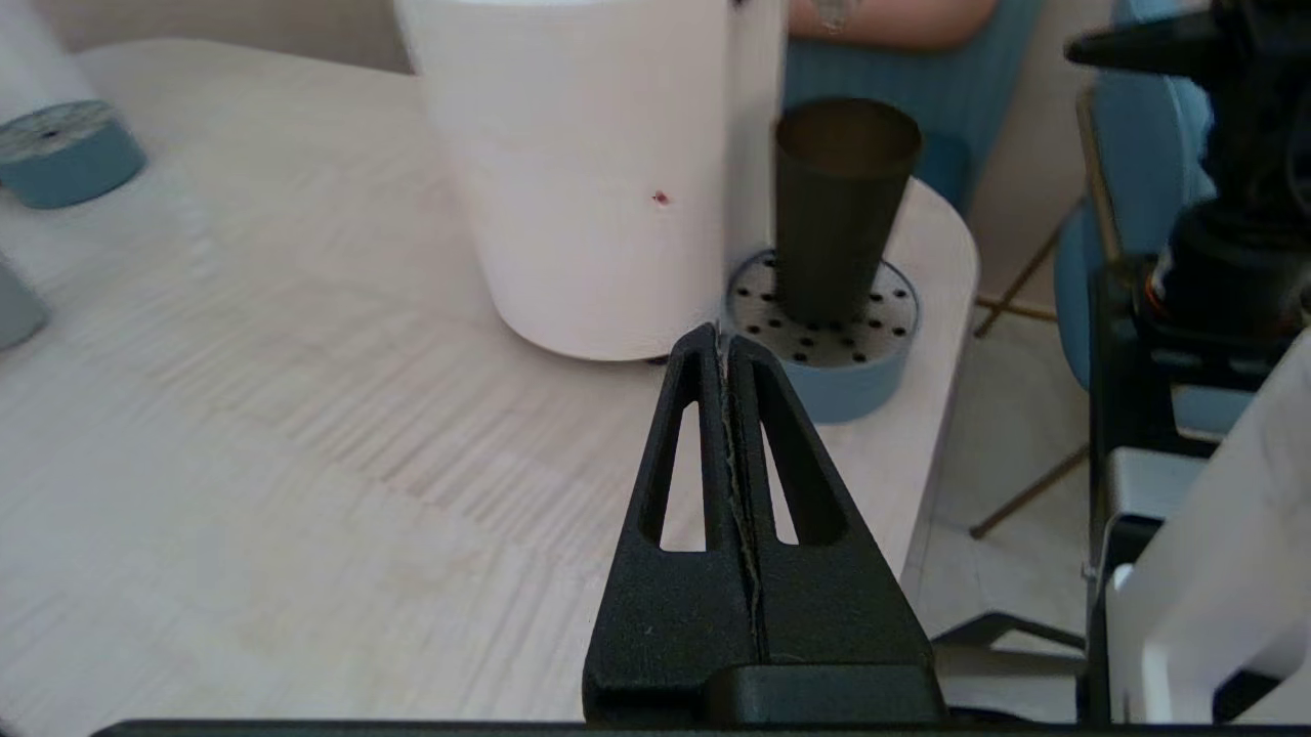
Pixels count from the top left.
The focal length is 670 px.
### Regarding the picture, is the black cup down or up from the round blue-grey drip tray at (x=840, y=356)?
Up

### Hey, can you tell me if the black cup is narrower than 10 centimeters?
Yes

